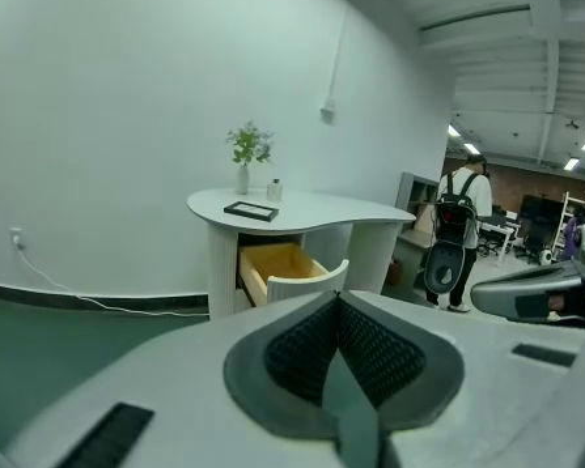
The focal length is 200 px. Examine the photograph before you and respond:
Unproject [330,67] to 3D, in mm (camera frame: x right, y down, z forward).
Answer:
(201, -1050, 961)

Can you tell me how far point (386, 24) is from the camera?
925 millimetres

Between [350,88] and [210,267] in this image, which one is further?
[350,88]

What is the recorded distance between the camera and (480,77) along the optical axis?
1.290m

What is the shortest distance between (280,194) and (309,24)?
107.5 cm

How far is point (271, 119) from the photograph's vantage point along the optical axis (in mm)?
978

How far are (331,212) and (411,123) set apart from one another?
145.7cm

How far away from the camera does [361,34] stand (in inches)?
36.09

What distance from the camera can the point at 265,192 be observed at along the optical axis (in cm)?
99.9

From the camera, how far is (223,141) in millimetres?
931

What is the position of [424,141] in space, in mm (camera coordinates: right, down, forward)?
(1383, -953, 1632)

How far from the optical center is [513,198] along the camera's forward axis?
9.648ft

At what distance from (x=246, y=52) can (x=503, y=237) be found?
191.49 inches

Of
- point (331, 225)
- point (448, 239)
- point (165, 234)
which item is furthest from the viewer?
point (448, 239)

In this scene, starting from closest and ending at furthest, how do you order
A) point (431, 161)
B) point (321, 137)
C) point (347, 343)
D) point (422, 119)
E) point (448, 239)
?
point (347, 343)
point (321, 137)
point (448, 239)
point (422, 119)
point (431, 161)

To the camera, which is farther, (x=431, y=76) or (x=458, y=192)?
(x=431, y=76)

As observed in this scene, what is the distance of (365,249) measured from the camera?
3.655 ft

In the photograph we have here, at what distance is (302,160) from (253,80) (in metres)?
0.538

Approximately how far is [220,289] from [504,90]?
11.947 ft

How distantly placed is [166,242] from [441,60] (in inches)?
122.45

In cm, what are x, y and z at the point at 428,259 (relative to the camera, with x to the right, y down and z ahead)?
(115.5, 26.3, 147.1)

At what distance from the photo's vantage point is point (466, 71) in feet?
4.358

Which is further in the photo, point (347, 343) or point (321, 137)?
point (321, 137)
